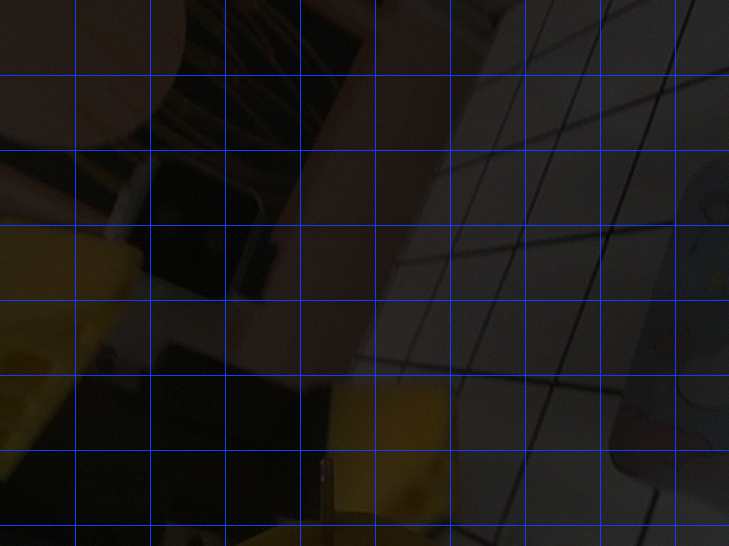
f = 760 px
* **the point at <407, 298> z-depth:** 69.0 cm
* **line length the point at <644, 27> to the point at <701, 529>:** 36.8 cm
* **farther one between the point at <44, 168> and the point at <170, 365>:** the point at <44, 168>
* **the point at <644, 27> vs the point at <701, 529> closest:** the point at <701, 529>
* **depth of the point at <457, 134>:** 77.4 cm
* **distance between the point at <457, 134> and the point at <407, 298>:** 19.2 cm
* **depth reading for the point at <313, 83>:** 82.0 cm
